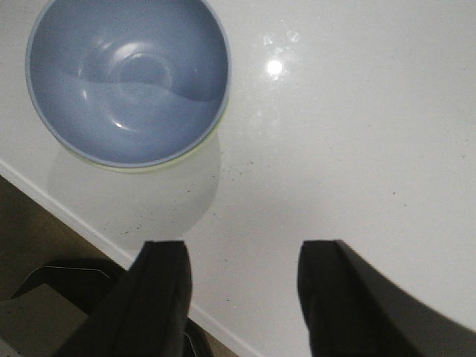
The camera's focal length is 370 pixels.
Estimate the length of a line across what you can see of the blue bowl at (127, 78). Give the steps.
True size ≈ 13.1 cm
Edge pixels: (27, 83), (227, 83)
Size in the image = 227 - 27 = 200 px
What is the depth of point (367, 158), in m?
0.315
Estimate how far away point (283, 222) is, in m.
0.297
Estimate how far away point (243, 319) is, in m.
0.276
